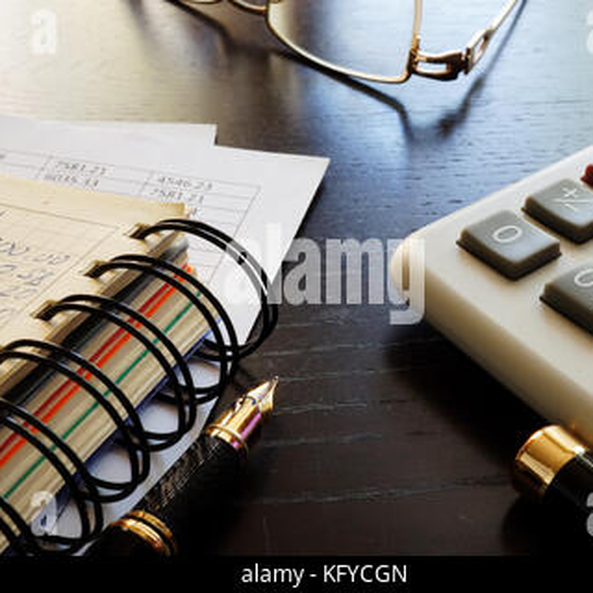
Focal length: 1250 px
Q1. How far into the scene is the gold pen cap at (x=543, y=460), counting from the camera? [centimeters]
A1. 18.2 centimeters from the camera.

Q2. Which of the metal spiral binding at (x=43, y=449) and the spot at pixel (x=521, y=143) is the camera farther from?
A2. The farther one is the spot at pixel (x=521, y=143).

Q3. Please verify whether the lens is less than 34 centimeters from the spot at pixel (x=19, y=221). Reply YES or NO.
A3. YES

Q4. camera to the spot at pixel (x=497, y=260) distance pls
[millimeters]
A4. Close to 205 millimeters.

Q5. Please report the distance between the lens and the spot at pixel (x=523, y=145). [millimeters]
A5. It's about 269 millimeters away.

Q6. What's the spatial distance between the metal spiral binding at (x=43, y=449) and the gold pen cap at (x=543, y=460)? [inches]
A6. It comes to 2.8 inches.

